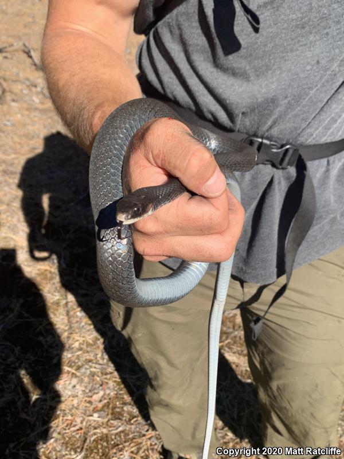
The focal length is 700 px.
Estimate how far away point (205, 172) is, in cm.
63.7
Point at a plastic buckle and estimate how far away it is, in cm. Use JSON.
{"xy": [273, 152], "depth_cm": 80.2}
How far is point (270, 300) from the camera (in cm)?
88.8
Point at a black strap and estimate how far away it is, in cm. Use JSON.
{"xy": [293, 237], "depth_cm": 81.1}
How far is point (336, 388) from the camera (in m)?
0.892
